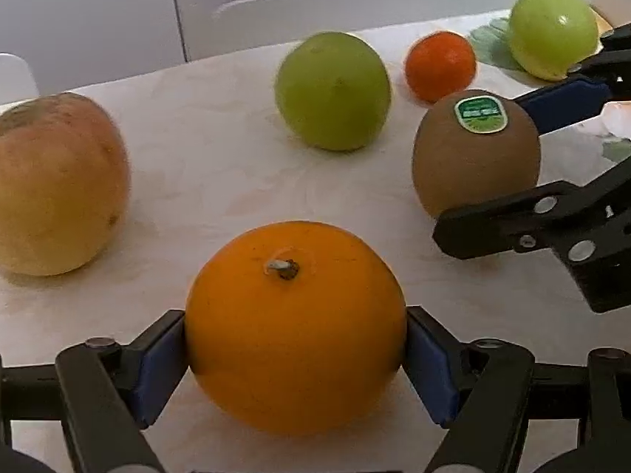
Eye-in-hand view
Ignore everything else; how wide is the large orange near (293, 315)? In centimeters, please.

Best guess: 5.4 centimeters.

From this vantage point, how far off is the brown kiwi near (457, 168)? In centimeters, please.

Roughly 18.3 centimeters from the viewpoint.

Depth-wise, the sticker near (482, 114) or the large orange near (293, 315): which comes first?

The large orange, it seems.

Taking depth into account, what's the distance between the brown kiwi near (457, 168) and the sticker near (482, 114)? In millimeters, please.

About 22 millimeters.

